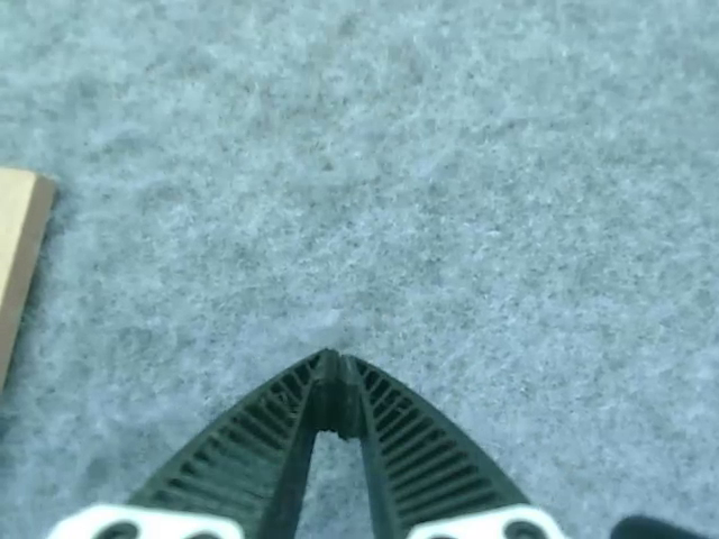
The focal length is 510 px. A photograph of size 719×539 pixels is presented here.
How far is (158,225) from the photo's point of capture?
0.461 feet

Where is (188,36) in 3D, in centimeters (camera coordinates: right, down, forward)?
(-5.4, -6.8, 14.9)

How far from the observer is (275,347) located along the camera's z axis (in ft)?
0.45

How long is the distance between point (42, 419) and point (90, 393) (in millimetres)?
14

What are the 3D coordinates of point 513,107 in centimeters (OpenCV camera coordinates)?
(4.0, -4.6, 14.5)

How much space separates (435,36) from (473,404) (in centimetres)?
10.5

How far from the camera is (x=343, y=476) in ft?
0.43

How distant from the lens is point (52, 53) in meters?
0.15

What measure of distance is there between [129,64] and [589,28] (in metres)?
0.13

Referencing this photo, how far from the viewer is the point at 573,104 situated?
0.476 feet

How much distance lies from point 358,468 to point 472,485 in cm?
5.3

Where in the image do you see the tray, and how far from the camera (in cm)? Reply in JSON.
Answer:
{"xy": [17, 253], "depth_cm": 13.2}

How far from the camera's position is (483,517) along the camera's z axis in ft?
0.26

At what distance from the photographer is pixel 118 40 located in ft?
0.49

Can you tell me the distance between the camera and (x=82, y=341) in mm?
136
